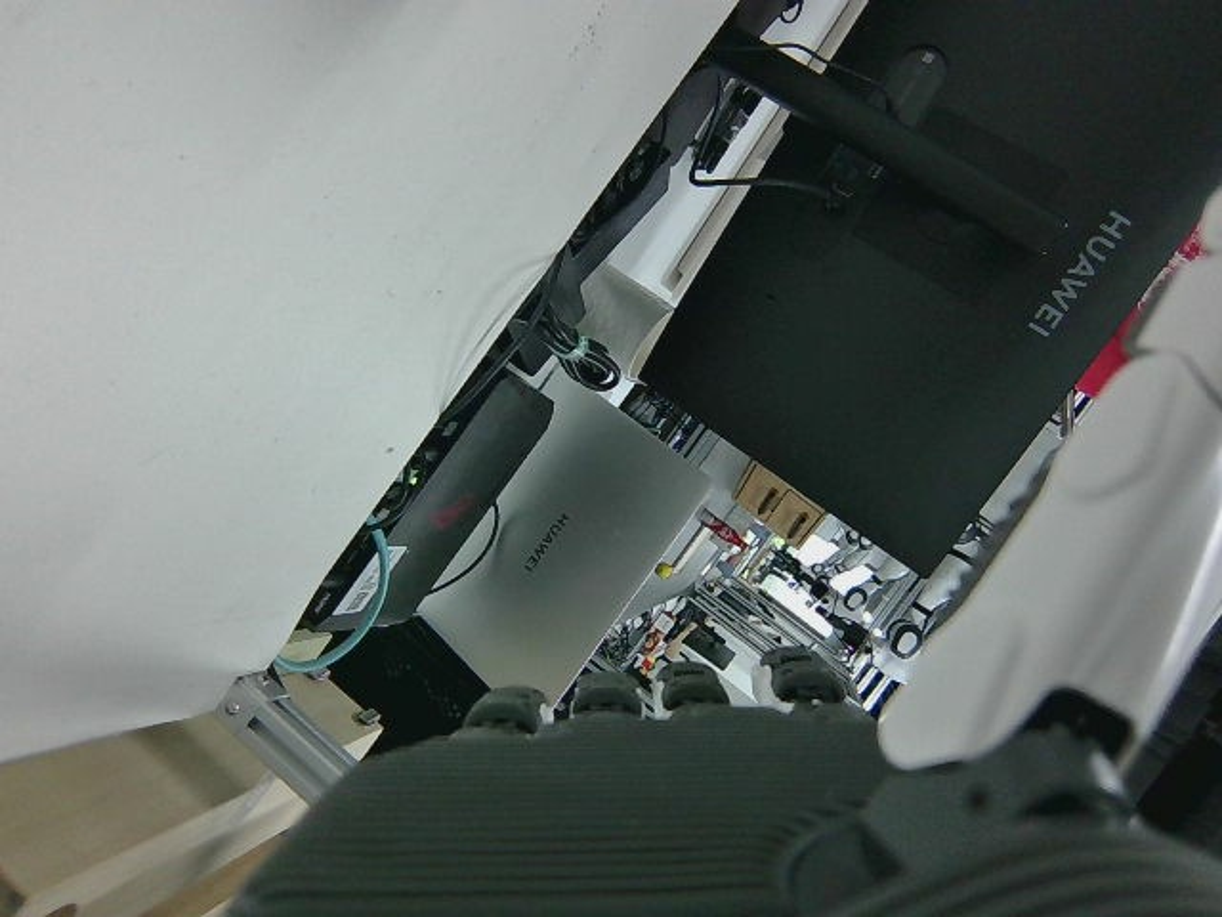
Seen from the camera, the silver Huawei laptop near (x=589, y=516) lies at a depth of 90.3 centimetres.
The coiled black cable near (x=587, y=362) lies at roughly 76.5 centimetres from the camera.
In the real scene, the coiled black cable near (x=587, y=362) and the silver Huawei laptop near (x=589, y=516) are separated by 19.8 centimetres, point to point.
